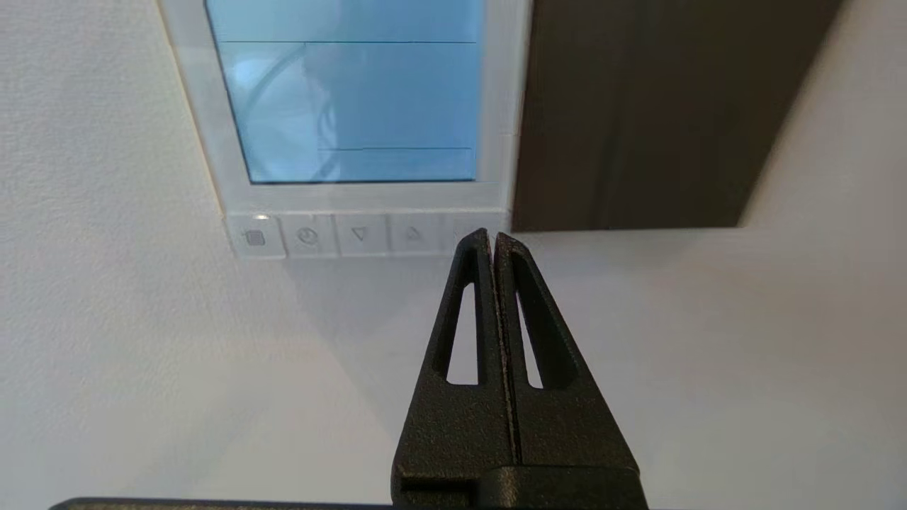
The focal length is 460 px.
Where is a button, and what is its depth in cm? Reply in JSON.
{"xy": [360, 227], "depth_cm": 14.5}
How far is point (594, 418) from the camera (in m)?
0.08
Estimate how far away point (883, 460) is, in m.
0.28
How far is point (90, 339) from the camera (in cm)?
17.7
